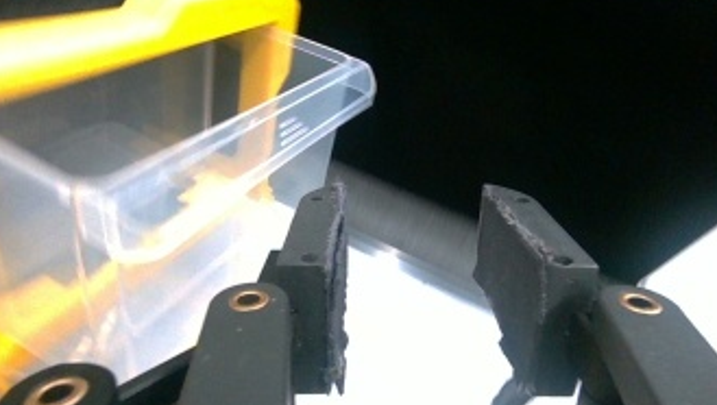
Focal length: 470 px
**Along the viewing direction, how far away is the surface at <626, 105>? Give it in cm. Reply in plain English.**
About 95.6 cm from the camera.

**Along the viewing direction, how far away is the surface at <3, 183>? Give it in cm. Reply in plain English.**
About 10.1 cm from the camera.

**Along the viewing direction, how far away is the surface at <565, 79>? Give it in cm. Reply in plain English.**
About 100.0 cm from the camera.

**Along the viewing direction, how far away is the surface at <116, 11>? Give it in cm. Reply in plain English.**
About 13.8 cm from the camera.

**Along the viewing direction, how far away is the surface at <299, 68>? Give it in cm. Reply in plain English.**
About 19.5 cm from the camera.

**Along the viewing direction, how far away is the surface at <7, 279>? Give it in cm. Reply in plain English.**
About 12.6 cm from the camera.

**If I'm looking through this camera, how far away is the surface at <687, 96>? Give it in cm. Reply in plain English.**
The depth is 87.8 cm.

**distance from the surface at <687, 96> to the surface at <299, 68>? Give it in cm. Reply in plain English.**
Just about 95.8 cm.

